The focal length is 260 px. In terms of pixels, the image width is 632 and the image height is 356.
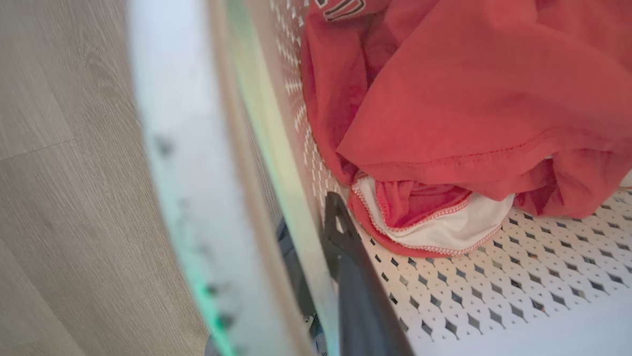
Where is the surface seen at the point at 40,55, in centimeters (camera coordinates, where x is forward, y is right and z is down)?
(33.0, -36.7, -16.2)

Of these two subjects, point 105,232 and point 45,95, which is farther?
point 105,232

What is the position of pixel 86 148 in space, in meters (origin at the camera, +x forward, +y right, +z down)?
(0.376, -0.333, -0.043)

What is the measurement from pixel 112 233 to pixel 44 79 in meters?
0.24

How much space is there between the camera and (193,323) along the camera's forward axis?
507 mm

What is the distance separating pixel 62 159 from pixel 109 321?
304mm

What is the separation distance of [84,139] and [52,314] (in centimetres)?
34.3

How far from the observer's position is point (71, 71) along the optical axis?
0.34 metres

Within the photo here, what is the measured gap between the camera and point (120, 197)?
1.328 feet

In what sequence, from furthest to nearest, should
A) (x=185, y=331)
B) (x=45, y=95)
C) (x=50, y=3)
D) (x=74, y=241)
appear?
1. (x=185, y=331)
2. (x=74, y=241)
3. (x=45, y=95)
4. (x=50, y=3)

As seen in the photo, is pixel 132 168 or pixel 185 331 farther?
pixel 185 331

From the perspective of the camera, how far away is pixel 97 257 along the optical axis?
1.421 ft

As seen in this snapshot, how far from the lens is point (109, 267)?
442 millimetres

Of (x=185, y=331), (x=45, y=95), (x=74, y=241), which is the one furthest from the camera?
(x=185, y=331)

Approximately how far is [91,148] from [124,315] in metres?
0.31

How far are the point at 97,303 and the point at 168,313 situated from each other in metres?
0.12

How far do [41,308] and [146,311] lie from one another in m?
0.18

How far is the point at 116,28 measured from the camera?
0.33 m

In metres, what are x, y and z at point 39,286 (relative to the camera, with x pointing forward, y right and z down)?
(0.439, -0.472, 0.187)

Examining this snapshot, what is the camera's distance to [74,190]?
393 millimetres

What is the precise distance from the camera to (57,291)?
446 millimetres

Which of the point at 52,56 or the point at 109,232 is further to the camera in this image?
the point at 109,232

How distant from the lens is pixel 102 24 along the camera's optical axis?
32.7 cm
